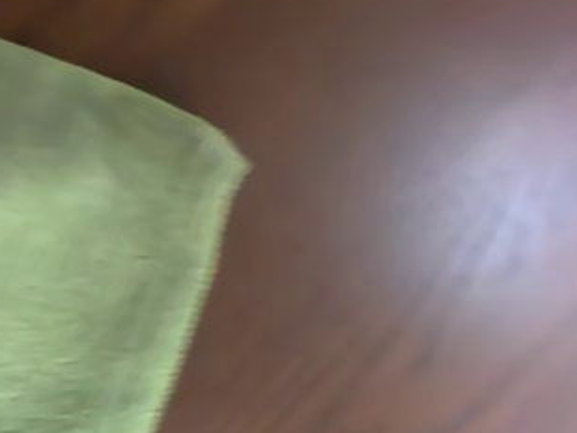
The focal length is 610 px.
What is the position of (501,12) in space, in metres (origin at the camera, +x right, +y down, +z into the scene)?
(0.099, -0.097, 0.315)

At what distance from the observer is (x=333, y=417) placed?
9.99 inches

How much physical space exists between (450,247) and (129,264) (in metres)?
0.16

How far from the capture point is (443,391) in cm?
29.1

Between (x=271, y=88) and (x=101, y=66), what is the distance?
6.8cm

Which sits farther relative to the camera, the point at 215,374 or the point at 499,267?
the point at 499,267

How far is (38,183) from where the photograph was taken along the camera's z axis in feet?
0.61

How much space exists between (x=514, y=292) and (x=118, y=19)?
9.05 inches

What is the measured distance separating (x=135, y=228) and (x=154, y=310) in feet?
0.10

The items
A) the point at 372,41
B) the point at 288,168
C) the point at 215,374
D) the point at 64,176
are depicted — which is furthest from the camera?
the point at 372,41

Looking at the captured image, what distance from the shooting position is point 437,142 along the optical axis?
0.950 feet

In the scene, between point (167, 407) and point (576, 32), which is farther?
point (576, 32)

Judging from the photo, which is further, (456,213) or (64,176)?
(456,213)

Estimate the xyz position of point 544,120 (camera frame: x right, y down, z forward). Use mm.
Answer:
(126, -48, 333)

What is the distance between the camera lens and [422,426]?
283mm

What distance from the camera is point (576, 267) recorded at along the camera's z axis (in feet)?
1.15

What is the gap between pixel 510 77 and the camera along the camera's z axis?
1.044 feet

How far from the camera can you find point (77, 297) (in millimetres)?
193

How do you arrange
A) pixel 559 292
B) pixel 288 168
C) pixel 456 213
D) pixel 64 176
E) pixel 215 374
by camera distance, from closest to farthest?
pixel 64 176 → pixel 215 374 → pixel 288 168 → pixel 456 213 → pixel 559 292

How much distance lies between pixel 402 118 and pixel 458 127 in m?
0.04

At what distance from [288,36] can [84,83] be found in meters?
0.09

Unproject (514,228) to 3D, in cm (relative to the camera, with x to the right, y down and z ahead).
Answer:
(10.9, 0.7, 32.0)

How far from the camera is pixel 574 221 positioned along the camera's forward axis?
0.35 meters
